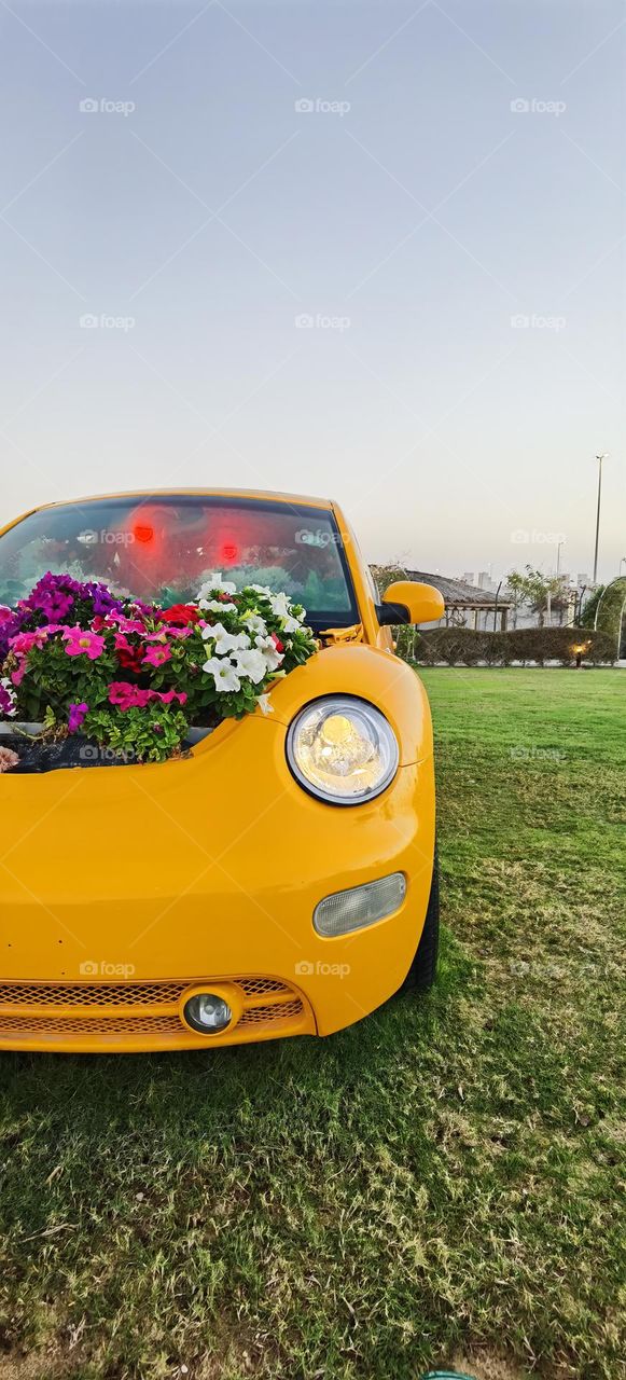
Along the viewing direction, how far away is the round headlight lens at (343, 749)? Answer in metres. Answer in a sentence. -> Relative to the camera, the round headlight lens at (343, 749) sits at a depth of 1.80 m.
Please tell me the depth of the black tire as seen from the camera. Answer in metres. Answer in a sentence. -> The distance from the camera to the black tire comes out to 2.17 m.
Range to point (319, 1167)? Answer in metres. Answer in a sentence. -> Along the camera's viewing axis, point (319, 1167) is 1.72 m out.
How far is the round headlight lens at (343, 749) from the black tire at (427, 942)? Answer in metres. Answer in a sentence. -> In the real scene, the round headlight lens at (343, 749) and the black tire at (427, 942) are separated by 0.68 m, point to point.
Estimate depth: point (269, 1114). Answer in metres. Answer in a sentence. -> The image puts point (269, 1114) at a depth of 1.84 m.
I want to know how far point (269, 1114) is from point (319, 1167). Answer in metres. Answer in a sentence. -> From point (269, 1114) to point (319, 1167) it is 0.17 m.
